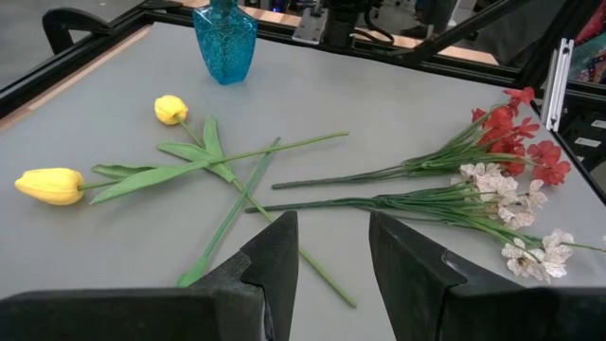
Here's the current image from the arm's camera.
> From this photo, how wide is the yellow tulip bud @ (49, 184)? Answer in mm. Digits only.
30
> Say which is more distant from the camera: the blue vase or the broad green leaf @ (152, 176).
blue vase
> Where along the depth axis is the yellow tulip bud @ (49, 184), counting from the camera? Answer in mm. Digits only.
259
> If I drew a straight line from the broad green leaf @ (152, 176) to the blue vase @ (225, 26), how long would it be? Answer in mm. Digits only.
230
